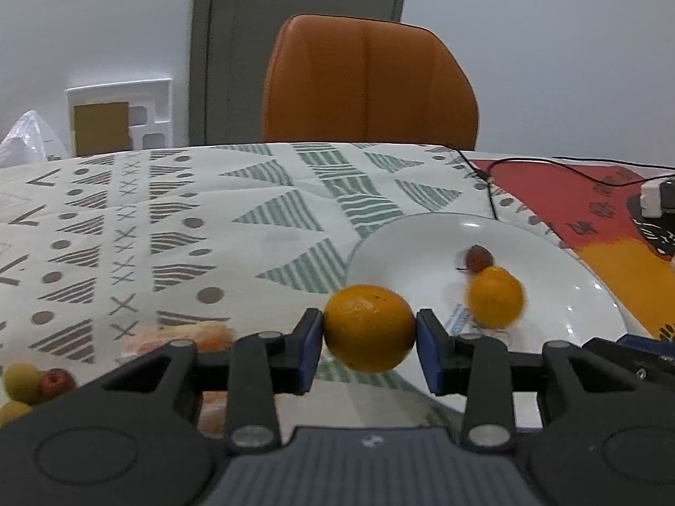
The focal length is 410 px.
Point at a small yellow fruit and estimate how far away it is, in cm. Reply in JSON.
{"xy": [494, 294], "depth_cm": 26.3}
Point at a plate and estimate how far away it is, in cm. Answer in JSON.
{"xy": [413, 255], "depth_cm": 30.7}
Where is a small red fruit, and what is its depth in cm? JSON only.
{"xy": [57, 382], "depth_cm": 15.4}
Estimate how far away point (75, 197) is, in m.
0.32
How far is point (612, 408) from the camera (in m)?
0.06
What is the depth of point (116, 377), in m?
0.07
